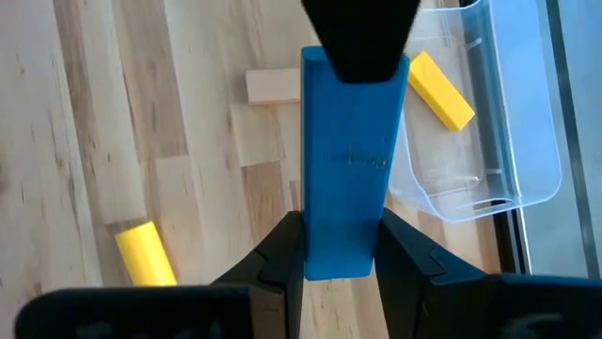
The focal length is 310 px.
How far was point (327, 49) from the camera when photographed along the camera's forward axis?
2.51 inches

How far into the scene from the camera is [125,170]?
268 millimetres

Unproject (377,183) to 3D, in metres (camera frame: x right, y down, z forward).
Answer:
(0.021, 0.004, 0.087)

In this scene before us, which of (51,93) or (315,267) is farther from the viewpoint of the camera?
(51,93)

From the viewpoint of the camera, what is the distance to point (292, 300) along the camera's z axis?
68 mm

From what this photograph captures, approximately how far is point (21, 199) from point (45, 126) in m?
0.063

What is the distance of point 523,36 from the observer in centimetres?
33.0

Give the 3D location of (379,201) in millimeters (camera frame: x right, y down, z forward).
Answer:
(22, 9, 90)

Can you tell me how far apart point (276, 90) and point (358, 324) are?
25.2 cm

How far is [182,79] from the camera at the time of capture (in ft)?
0.923

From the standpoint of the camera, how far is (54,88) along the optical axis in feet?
0.841

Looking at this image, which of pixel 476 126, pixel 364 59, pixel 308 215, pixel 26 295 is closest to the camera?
pixel 364 59

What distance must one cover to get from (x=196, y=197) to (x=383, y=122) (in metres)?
0.239

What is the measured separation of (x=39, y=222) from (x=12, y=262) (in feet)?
0.117

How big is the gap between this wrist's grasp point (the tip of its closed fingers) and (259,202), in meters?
0.195

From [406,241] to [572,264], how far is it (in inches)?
17.73

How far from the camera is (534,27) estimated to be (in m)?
0.323

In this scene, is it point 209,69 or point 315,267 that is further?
point 209,69

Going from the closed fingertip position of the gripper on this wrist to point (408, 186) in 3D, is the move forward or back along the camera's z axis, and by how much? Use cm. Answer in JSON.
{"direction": "forward", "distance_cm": 18.4}

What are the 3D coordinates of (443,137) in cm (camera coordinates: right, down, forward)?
(15.7, -3.8, 34.7)

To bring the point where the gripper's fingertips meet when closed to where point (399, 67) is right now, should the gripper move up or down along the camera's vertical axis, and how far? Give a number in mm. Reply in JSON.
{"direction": "up", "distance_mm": 43}

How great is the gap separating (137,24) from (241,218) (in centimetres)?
20.1

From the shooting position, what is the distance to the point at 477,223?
35.5 cm

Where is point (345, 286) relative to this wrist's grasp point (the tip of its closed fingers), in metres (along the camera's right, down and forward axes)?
(0.031, 0.102, 0.205)

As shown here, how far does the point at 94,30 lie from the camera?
26.5 centimetres

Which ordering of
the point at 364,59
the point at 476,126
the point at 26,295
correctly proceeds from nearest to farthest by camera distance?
the point at 364,59 → the point at 26,295 → the point at 476,126

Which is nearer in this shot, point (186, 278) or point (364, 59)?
point (364, 59)
